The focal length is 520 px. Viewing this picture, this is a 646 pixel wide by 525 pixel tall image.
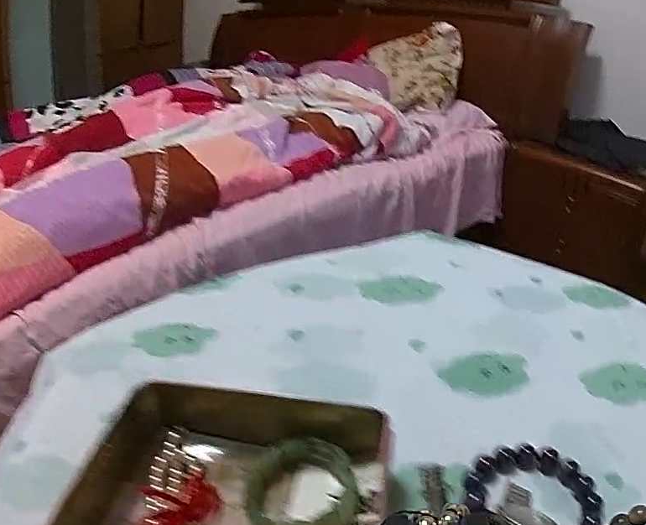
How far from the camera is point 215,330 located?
0.40 metres

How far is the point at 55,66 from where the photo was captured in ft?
10.88

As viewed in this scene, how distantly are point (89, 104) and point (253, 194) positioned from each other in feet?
4.40

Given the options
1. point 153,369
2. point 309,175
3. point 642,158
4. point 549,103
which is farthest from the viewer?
point 549,103

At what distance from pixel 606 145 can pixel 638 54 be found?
415 millimetres

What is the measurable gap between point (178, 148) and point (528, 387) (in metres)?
0.95

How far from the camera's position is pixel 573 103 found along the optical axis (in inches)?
69.23

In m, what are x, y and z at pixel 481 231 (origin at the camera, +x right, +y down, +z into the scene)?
(0.548, -0.123, 1.772)

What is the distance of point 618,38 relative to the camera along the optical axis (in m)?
1.54

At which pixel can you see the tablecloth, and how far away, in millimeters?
(592,322), 391 millimeters

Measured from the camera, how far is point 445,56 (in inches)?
68.82

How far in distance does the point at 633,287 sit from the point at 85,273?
5.082ft

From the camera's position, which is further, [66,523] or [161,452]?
[161,452]

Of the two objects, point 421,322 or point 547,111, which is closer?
point 421,322

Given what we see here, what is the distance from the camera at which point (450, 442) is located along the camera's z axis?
0.29 m

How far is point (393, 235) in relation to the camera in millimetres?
1334

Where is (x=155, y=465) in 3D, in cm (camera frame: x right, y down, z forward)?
(-9.8, 10.6, 26.3)

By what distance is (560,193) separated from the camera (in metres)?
1.52
